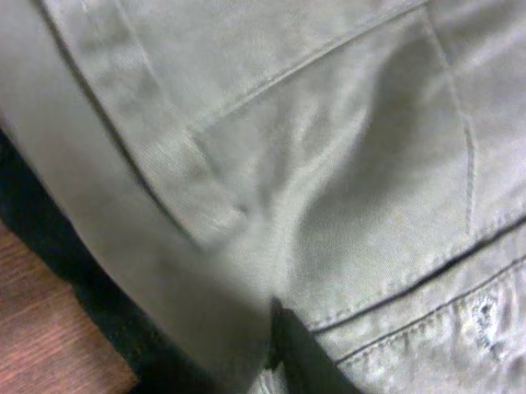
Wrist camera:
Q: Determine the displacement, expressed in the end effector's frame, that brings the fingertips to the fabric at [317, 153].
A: Right 1.0 inches / up 1.3 inches / forward 2.0 inches.
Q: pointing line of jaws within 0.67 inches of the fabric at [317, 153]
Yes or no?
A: No.
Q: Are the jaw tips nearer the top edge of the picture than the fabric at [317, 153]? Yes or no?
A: No.
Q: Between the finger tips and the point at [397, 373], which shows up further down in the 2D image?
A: The point at [397, 373].
